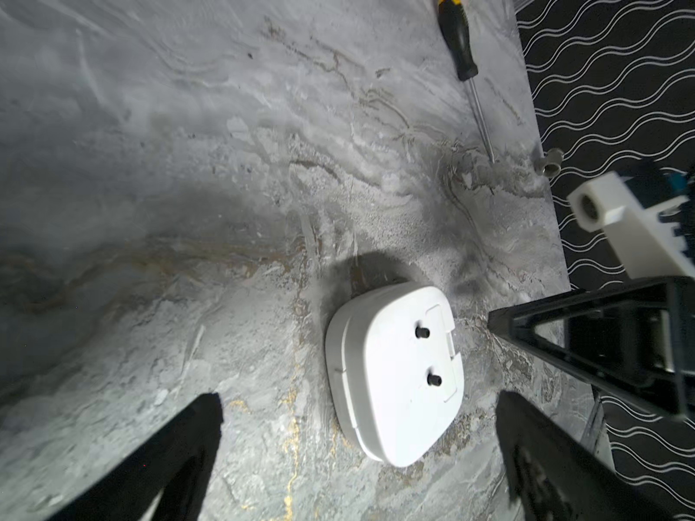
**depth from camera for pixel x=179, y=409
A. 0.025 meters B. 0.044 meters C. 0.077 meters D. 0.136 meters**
D.

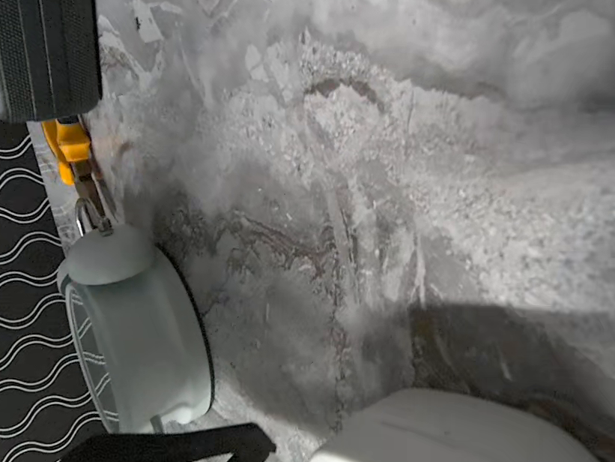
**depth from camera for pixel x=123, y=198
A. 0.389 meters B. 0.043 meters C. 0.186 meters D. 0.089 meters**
A.

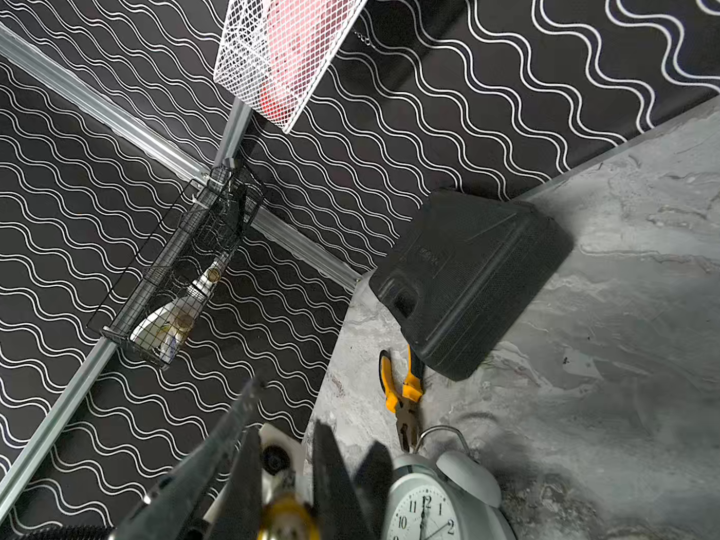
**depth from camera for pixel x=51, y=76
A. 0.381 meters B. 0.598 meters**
B.

